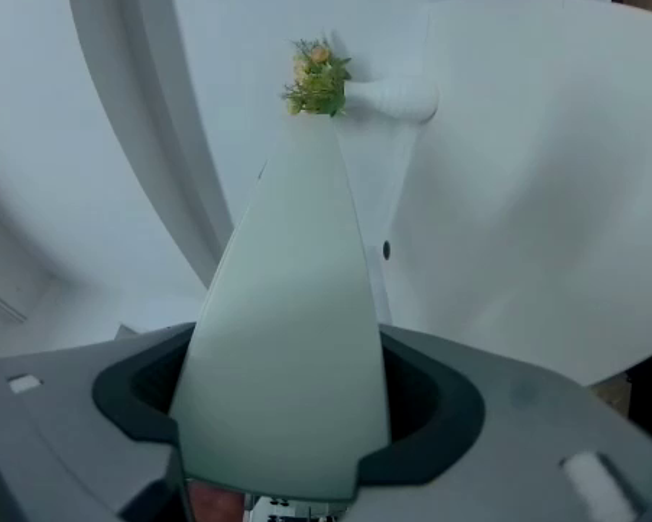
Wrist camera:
**Distance of the point at [263, 402] from the lens? Answer in a sentence.**
The picture puts the point at [263, 402] at a depth of 0.074 m.

**Distance of the point at [172, 239] from the lens? Answer in a sentence.**
The picture puts the point at [172, 239] at a depth of 0.618 m.

**Distance of the point at [375, 60] from the lens? Answer in a sentence.**
The picture puts the point at [375, 60] at a depth of 0.370 m.

**Distance of the board seen at [291, 287] from the lens? Answer in a sentence.**
The picture puts the board seen at [291, 287] at a depth of 0.106 m.

